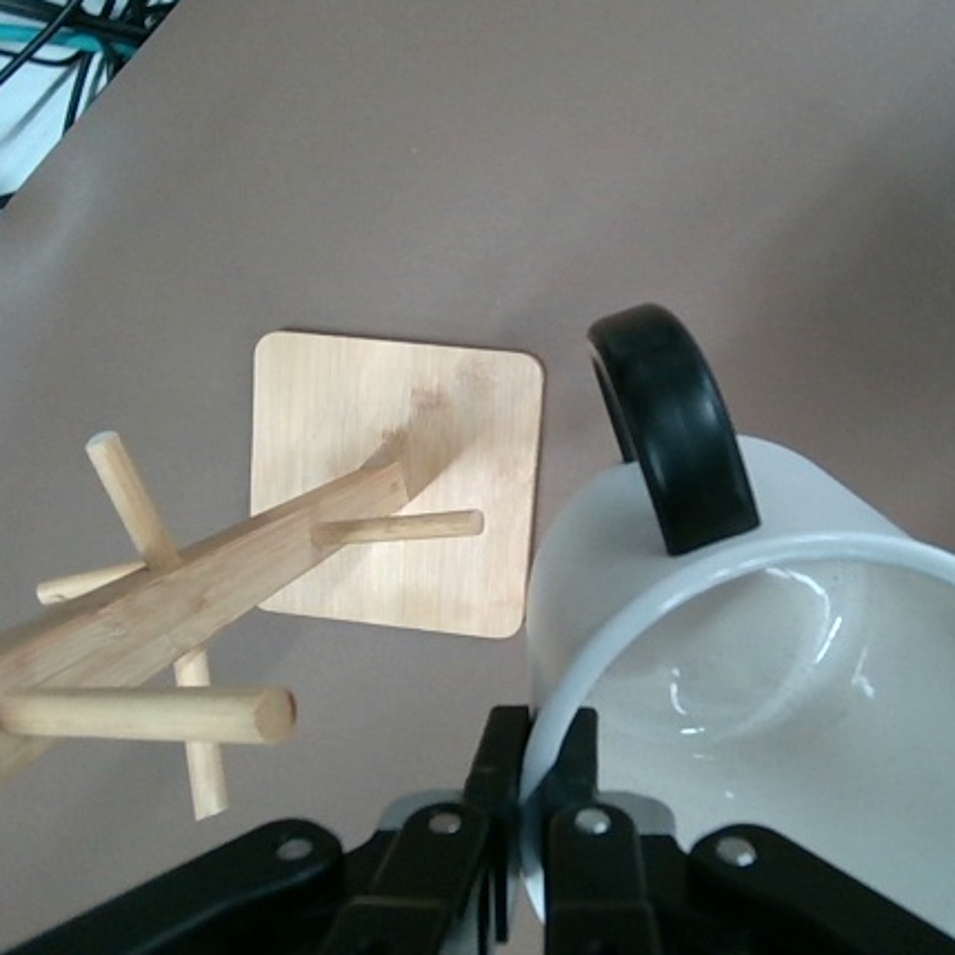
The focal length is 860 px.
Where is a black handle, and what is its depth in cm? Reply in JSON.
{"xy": [667, 411], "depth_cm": 13.9}
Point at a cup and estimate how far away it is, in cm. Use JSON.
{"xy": [800, 671], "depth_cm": 22.2}
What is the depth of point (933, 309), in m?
0.451
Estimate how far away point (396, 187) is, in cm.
46.5
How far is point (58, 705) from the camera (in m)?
0.176
